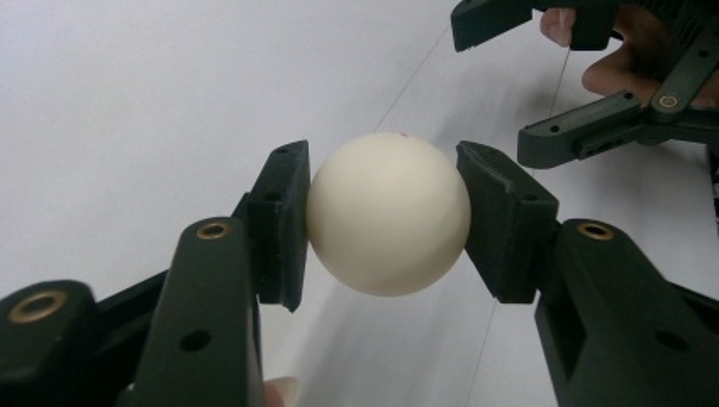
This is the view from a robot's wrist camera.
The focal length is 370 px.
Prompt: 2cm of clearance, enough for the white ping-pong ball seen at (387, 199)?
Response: no

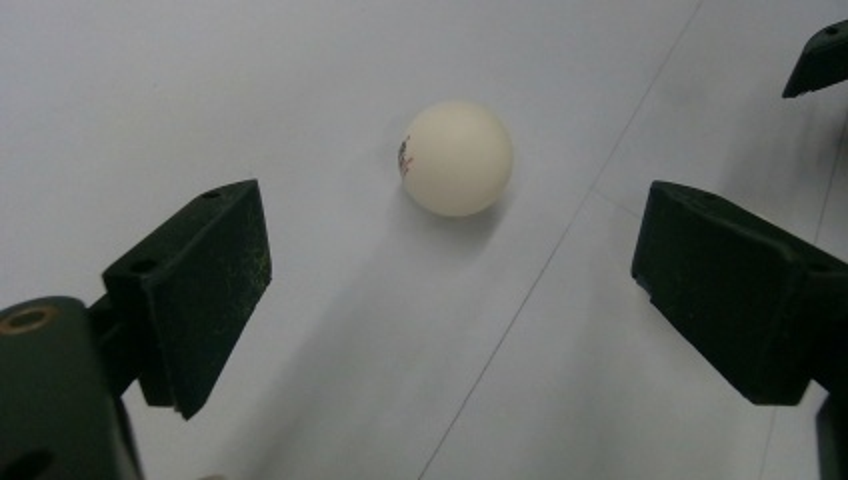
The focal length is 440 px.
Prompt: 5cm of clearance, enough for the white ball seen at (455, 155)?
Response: yes

